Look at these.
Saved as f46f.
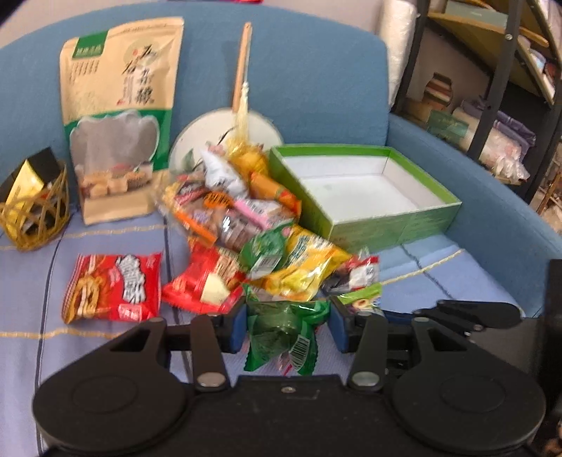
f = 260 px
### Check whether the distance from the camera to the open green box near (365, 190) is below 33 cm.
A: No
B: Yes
A

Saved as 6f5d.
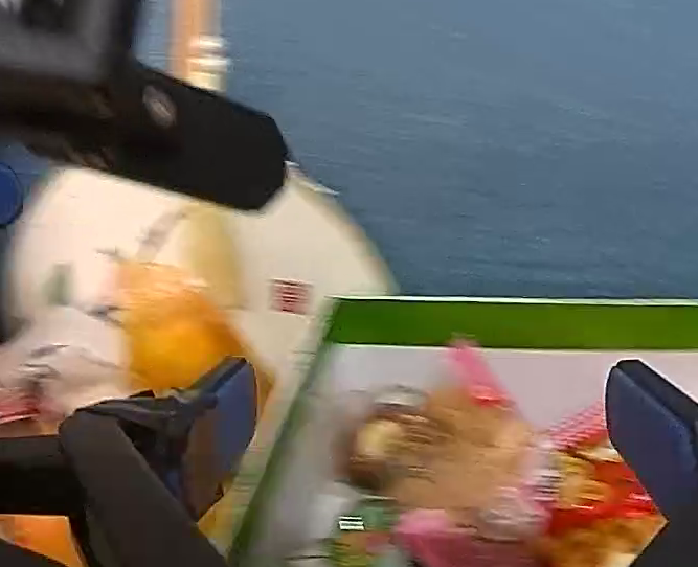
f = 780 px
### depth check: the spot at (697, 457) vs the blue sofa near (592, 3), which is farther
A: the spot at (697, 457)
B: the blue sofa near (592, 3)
B

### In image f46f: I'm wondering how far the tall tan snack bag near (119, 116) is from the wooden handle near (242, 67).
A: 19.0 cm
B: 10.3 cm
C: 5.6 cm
A

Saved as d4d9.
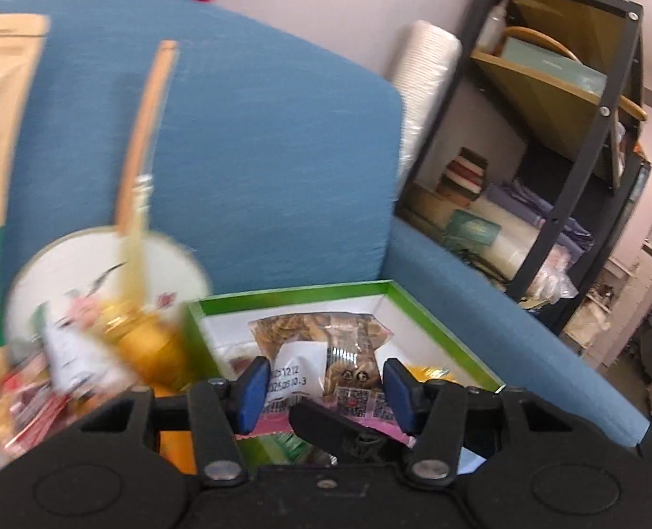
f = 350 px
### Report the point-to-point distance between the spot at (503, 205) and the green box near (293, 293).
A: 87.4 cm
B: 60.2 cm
B

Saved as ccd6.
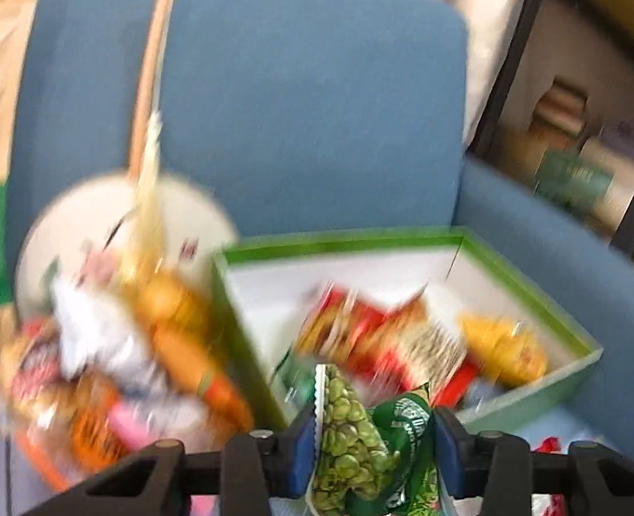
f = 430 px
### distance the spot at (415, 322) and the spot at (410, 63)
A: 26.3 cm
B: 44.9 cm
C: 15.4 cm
A

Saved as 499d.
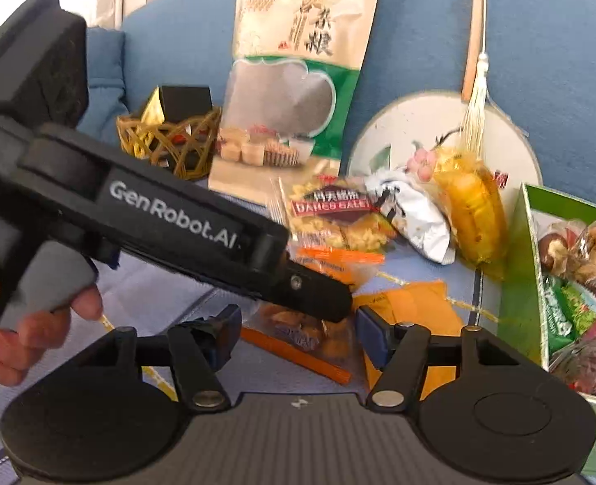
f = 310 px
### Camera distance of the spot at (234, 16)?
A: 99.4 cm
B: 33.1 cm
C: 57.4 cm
B

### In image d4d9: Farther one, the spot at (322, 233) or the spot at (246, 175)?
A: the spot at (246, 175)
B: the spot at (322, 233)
B

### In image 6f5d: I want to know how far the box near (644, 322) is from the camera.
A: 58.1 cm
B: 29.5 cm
B

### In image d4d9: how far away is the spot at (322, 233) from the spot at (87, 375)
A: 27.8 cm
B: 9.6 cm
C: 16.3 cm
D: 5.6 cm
A

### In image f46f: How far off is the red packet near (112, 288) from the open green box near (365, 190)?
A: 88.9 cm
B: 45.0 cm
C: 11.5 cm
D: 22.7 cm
B

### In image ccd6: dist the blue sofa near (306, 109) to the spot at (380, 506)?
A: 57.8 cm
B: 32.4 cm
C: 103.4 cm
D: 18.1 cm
B

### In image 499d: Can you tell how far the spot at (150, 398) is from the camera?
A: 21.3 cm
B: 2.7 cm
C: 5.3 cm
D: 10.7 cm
C

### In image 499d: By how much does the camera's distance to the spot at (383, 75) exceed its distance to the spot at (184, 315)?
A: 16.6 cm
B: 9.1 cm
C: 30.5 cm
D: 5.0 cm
B

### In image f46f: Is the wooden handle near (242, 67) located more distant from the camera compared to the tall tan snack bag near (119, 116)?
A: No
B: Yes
B

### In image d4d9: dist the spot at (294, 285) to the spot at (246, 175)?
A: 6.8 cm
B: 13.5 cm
B

